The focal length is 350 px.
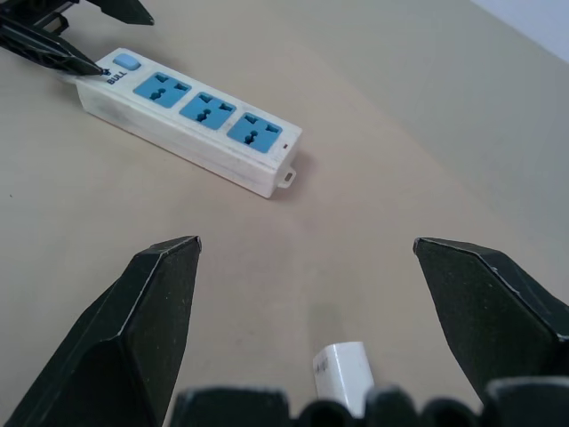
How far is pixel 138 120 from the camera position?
0.880 feet

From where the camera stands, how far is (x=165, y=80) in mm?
284

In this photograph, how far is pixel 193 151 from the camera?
0.27 metres

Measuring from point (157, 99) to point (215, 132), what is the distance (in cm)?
5.5

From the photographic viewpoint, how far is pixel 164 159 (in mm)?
276

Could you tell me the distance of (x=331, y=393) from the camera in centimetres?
18.9

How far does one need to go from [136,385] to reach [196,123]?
22.4cm

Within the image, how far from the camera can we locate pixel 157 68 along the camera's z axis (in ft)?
0.94

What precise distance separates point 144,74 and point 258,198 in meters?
0.14

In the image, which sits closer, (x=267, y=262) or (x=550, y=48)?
(x=267, y=262)

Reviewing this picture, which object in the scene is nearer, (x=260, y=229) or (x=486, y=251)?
(x=486, y=251)

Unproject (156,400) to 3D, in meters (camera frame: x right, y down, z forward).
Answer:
(-0.024, 0.036, 0.067)

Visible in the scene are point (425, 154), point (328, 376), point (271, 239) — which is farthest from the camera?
point (425, 154)

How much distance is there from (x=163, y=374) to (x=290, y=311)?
16.4cm

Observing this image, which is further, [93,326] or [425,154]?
[425,154]

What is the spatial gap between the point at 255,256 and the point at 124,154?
0.425ft

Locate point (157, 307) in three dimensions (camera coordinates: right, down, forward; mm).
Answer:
(-24, 19, 69)

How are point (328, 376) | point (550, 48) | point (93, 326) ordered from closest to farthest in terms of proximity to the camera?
1. point (93, 326)
2. point (328, 376)
3. point (550, 48)

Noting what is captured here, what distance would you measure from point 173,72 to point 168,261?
0.829 feet

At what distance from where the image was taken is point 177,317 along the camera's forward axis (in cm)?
8.1

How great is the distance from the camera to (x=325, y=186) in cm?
29.9

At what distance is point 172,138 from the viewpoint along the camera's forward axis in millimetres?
268

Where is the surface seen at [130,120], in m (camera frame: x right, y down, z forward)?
(-0.116, -0.071, 0.271)
